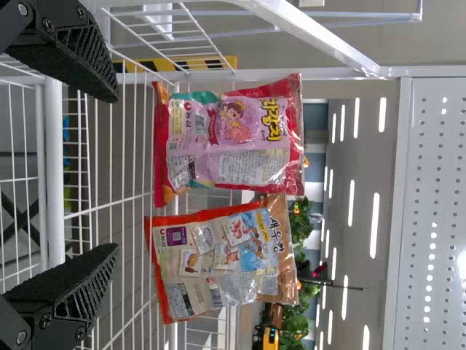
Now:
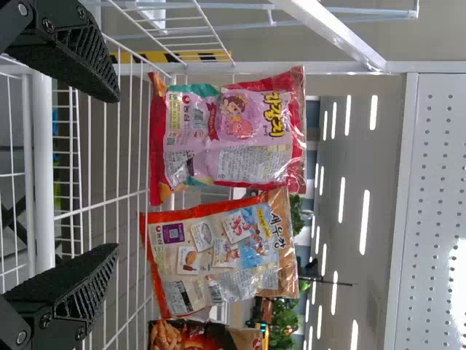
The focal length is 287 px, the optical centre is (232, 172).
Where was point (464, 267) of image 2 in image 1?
[460, 267]
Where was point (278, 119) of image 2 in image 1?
[275, 124]
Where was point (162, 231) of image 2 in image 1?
[165, 234]
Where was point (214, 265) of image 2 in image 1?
[215, 267]
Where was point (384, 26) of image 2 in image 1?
[389, 29]
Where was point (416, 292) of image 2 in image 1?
[414, 291]
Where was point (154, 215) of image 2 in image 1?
[159, 219]
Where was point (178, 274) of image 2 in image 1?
[180, 276]
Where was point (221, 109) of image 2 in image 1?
[221, 115]
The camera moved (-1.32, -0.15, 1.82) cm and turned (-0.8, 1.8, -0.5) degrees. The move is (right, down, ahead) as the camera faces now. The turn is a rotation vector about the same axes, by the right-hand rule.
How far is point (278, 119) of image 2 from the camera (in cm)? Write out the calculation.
In image 1: (275, 124)
Lens distortion: small
Corrected for the turn = (275, 124) rotated by (0.8, -1.8, 0.5) degrees = (266, 120)
Shift in x = 266 - 278 = -12 px
Pixels from centre = 266 - 232 = 34 px
Depth = (focal length * move right - pixels from centre * move ahead) / shift = (287 * (-1.32) - 34 * 1.82) / (-12) = (-378.84 - 61.88) / (-12) = -440.72 / (-12) = 36.7 cm
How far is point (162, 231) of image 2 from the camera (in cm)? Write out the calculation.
In image 1: (165, 234)
Lens distortion: small
Corrected for the turn = (165, 234) rotated by (0.8, -1.8, 0.5) degrees = (155, 230)
Shift in x = 155 - 162 = -7 px, too small to triangulate
Estimated depth ~ 39.4 cm
